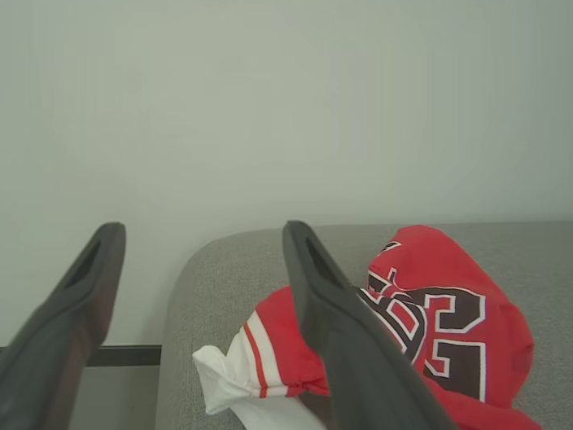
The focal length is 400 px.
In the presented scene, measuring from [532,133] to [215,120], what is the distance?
36.6 cm

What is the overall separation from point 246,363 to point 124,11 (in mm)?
342

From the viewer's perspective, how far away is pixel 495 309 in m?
0.292

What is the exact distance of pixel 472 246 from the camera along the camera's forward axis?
44.2 cm

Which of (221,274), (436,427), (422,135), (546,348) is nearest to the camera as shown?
(436,427)

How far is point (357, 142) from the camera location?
48.3 centimetres

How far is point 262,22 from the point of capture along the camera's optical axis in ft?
1.288

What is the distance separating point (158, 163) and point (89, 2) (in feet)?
0.610

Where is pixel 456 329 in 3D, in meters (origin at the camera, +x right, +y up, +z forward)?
(0.106, -0.072, 0.280)

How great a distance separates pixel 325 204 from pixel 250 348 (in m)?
0.301

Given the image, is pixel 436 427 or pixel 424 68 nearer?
pixel 436 427

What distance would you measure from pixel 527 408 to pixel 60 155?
487mm

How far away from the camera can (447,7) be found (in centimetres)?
41.1

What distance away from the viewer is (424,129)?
485 millimetres

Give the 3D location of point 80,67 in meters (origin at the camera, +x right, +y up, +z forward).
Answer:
(-0.216, 0.157, 0.386)

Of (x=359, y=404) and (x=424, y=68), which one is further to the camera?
(x=424, y=68)

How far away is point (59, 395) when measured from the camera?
6.3cm

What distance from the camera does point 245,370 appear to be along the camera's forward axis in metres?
0.242

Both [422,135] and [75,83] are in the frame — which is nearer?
[75,83]

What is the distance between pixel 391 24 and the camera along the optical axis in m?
0.413

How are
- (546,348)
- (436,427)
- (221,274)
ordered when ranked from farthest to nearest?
(221,274)
(546,348)
(436,427)

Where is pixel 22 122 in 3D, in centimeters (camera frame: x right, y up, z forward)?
(-30.0, 10.5, 40.8)

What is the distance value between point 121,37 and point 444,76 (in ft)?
1.125
